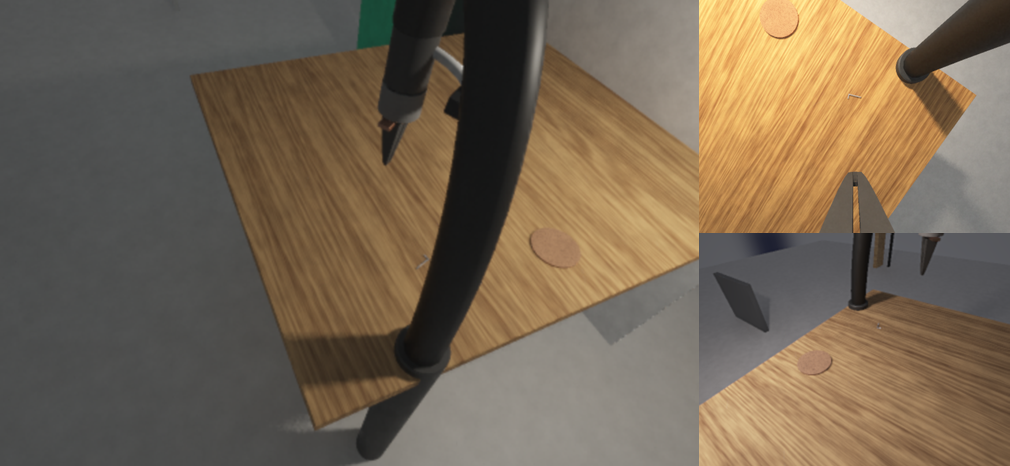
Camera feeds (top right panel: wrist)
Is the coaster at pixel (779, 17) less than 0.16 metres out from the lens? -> no
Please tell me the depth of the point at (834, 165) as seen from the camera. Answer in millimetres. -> 341 millimetres
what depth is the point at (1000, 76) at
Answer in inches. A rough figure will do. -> 42 inches
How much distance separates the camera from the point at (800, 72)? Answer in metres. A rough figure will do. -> 0.32 metres
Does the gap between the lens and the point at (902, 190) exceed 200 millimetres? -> yes
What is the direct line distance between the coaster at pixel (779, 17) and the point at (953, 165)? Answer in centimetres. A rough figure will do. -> 157 centimetres
